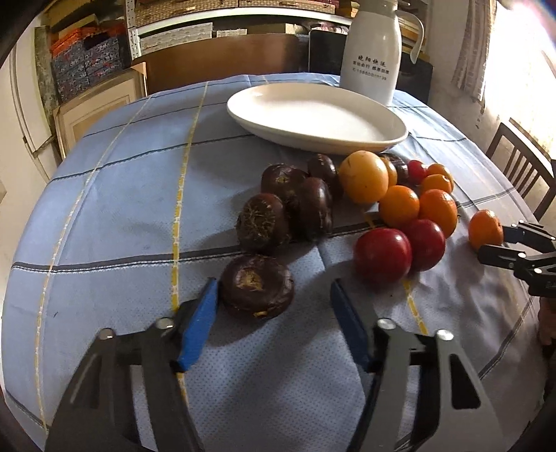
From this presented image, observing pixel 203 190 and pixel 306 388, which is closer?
pixel 306 388

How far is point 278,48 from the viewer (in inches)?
33.04

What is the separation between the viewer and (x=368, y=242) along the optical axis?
0.118m

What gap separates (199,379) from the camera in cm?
9.3

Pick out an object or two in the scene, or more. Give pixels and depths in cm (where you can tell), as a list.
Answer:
- empty white oval plate [316,118]: 28.6 cm
- wooden chair [521,174]
- dark brown water chestnut [257,285]

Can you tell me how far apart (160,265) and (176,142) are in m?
0.187

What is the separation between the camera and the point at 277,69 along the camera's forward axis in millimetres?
928

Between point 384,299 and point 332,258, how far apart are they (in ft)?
0.155

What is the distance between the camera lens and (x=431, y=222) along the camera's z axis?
0.126 m

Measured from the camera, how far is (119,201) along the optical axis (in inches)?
7.08

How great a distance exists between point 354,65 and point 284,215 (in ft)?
1.467

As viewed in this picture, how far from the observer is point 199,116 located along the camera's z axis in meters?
0.305

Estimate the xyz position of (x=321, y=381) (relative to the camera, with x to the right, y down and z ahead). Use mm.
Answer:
(26, 84, 94)

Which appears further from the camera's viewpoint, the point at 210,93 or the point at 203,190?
the point at 210,93

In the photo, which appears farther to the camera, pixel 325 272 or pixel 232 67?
pixel 232 67

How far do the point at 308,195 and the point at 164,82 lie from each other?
3.813 feet

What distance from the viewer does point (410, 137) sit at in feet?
0.946

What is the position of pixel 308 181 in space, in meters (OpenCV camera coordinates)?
(0.022, -0.031, 0.137)
